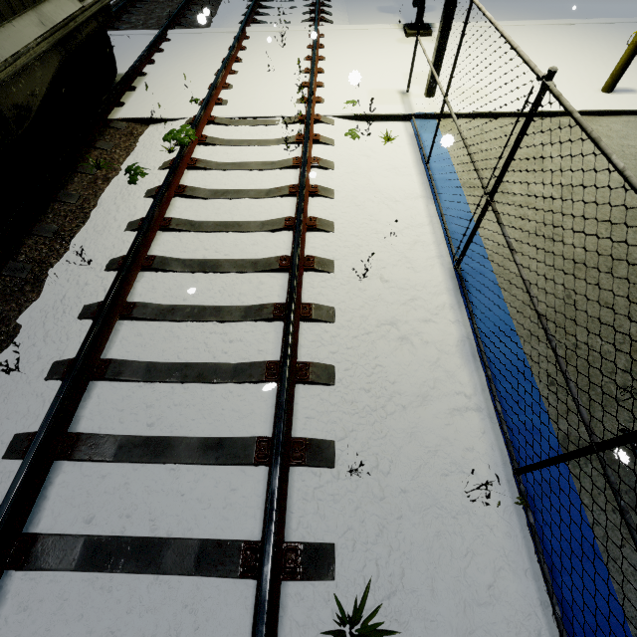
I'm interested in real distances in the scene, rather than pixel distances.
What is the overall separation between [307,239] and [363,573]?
144 inches

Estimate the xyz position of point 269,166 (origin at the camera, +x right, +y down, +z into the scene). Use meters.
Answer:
(-0.84, -2.58, 5.41)

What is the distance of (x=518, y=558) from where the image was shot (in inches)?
98.9

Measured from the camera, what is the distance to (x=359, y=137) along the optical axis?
237 inches

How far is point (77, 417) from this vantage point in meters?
3.10

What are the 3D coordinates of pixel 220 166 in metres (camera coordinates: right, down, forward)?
(-1.68, -2.60, 5.45)

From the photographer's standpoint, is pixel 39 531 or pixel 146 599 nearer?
pixel 146 599

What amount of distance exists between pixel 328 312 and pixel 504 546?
103 inches

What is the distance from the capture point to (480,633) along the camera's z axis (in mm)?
2291

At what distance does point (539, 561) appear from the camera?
2.46 m

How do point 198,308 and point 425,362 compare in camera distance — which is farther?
point 198,308

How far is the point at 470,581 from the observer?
96.1 inches

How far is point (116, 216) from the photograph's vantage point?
4832mm

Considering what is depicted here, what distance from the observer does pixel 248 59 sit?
8023 mm

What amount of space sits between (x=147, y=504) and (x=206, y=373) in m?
1.21

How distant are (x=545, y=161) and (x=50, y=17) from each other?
27.8 feet

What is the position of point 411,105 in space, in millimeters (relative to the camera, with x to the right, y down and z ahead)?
(1889, -4333, 6465)

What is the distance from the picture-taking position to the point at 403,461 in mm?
2938

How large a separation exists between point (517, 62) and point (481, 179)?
6747mm

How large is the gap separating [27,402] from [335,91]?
25.0 feet

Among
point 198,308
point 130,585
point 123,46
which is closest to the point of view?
point 130,585

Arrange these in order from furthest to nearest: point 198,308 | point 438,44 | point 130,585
point 438,44, point 198,308, point 130,585

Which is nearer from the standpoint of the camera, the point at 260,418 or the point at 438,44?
the point at 260,418
